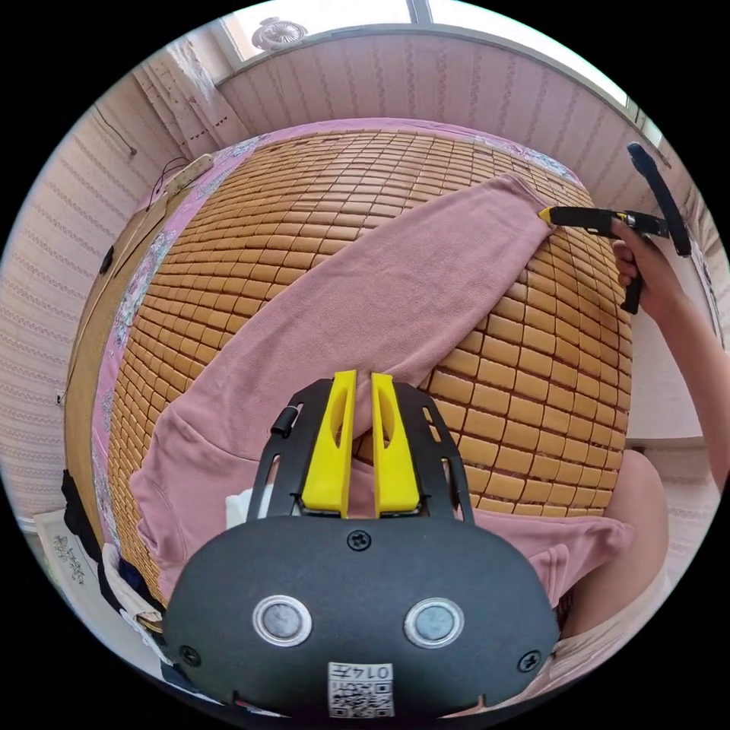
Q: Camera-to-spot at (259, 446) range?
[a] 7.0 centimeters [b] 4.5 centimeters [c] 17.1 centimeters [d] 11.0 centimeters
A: c
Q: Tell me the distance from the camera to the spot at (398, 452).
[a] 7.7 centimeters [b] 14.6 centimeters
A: a
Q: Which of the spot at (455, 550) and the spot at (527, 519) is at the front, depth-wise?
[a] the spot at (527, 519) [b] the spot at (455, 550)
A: b
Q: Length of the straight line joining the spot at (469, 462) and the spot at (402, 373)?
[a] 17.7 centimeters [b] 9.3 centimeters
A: b
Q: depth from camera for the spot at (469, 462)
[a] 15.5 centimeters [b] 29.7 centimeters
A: a
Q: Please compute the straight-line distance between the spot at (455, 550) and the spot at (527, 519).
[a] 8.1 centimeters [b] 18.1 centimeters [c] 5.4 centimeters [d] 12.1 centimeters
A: b
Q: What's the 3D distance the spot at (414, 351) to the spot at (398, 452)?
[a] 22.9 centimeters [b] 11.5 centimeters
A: b
